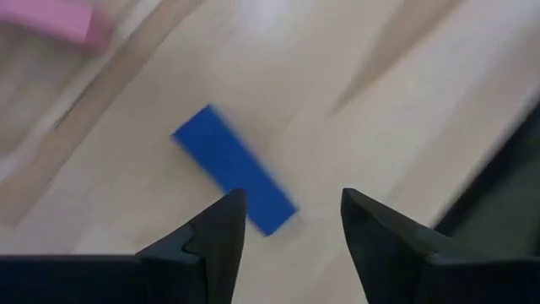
The pink block seen at (72,21) is positioned to the gripper's left.
Projected onto the approach axis, the distance from the fingertips to the pink block seen at (72,21) comes to 0.7 inches.
From the end effector fingertips to the blue block seen at (205,136) it is 2.2 inches.
Aligning the fingers with the pink block seen at (72,21), as seen in the wrist camera, takes a vertical move of 2.7 inches up.
